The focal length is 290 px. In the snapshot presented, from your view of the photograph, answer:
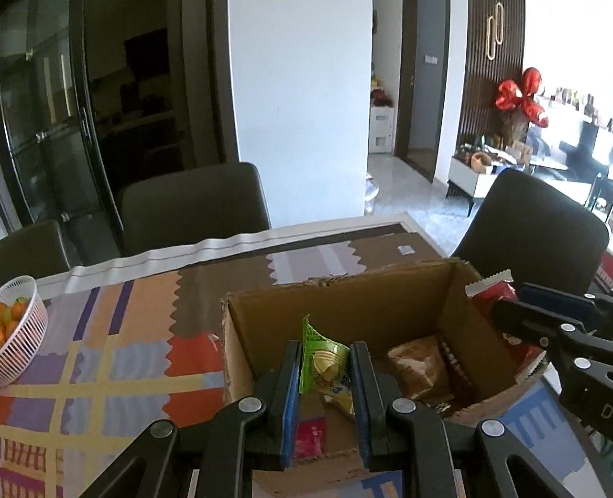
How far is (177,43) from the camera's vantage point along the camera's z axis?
1.069m

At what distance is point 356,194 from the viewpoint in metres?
1.482

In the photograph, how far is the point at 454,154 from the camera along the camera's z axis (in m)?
2.209

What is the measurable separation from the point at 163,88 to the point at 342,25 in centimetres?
251.2

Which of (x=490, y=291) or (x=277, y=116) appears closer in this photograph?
(x=490, y=291)

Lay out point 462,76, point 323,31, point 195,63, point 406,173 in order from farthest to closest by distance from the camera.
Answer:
point 406,173, point 462,76, point 195,63, point 323,31

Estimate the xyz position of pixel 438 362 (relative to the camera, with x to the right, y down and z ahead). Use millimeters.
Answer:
(143, 122, 279)

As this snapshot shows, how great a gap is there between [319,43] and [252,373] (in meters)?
1.241

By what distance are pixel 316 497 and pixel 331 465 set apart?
133mm

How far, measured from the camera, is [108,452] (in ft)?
0.760

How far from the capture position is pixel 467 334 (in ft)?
0.864

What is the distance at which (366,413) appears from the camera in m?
0.074

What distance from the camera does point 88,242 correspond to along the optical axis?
1437 millimetres

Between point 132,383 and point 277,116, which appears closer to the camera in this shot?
point 132,383

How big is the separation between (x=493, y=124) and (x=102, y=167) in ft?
9.491

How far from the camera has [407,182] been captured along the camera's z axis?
2716 mm

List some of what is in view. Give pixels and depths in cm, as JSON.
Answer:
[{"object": "pink wrapper", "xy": [309, 438], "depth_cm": 25.1}, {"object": "cardboard box", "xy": [454, 314], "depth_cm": 28.5}, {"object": "green snack packet", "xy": [322, 364], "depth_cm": 10.6}]

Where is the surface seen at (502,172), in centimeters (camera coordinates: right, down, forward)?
(52.5, -22.2, 65.1)
